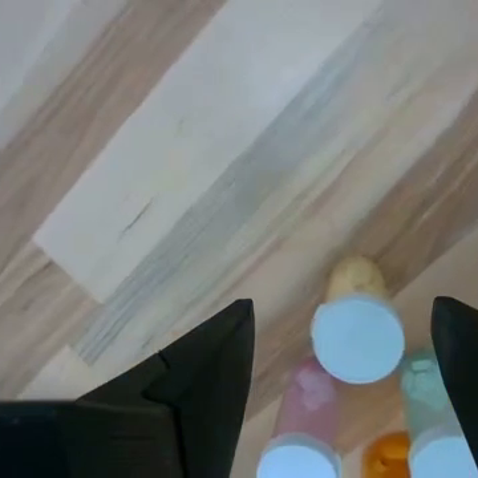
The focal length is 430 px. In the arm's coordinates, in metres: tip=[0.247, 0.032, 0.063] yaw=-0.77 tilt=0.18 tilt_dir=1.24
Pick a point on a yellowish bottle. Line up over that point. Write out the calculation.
Yellowish bottle: at (357, 329)
Where the gripper would land: (342, 300)
Offset right in the picture ≈ 0.004 m
Offset up in the picture ≈ -0.009 m
Picture right, in the arm's axes = (cos(yaw), sin(yaw)) = (cos(-0.77), sin(-0.77)) = (0.718, -0.696)
Picture up, in the arm's axes = (-sin(yaw), cos(yaw)) = (0.696, 0.718)
Move = offset right × picture right + offset up × picture up = 0.004 × (0.718, -0.696) + (-0.009) × (0.696, 0.718) = (-0.003, -0.009) m
Goal = tip + move = (0.247, 0.032) + (-0.003, -0.009) = (0.244, 0.023) m
Distance to move = √((-0.003)² + (-0.009)²) = 0.009 m
Lined up already (within 0.02 m)? 0.009 < 0.02, so yes
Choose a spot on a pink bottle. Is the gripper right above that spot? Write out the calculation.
Pink bottle: at (302, 428)
Where the gripper would land: (342, 300)
Offset right in the picture ≈ -0.013 m
Offset up in the picture ≈ -0.049 m
Picture right, in the arm's axes = (cos(yaw), sin(yaw)) = (cos(-0.77), sin(-0.77)) = (0.718, -0.696)
Picture up, in the arm's axes = (-sin(yaw), cos(yaw)) = (0.696, 0.718)
Move = offset right × picture right + offset up × picture up = -0.013 × (0.718, -0.696) + (-0.049) × (0.696, 0.718) = (-0.043, -0.026) m
Goal = tip + move = (0.247, 0.032) + (-0.043, -0.026) = (0.204, 0.006) m
Distance to move = √((-0.043)² + (-0.026)²) = 0.050 m
Lined up (within 0.02 m)? 0.050 ≥ 0.02, so no
